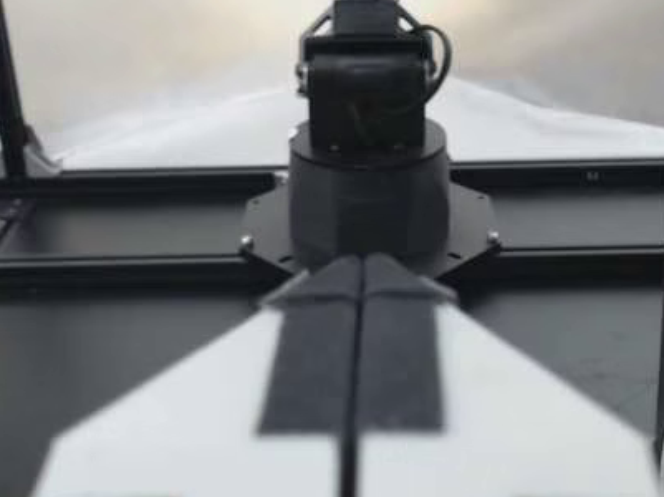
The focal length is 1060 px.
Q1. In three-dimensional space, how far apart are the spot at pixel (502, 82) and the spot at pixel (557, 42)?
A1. Approximately 0.073 m.

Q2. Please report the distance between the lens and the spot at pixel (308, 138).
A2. 0.784 m or so.

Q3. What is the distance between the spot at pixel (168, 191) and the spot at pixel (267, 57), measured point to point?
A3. About 0.183 m.

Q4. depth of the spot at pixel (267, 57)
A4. The depth is 1.039 m.

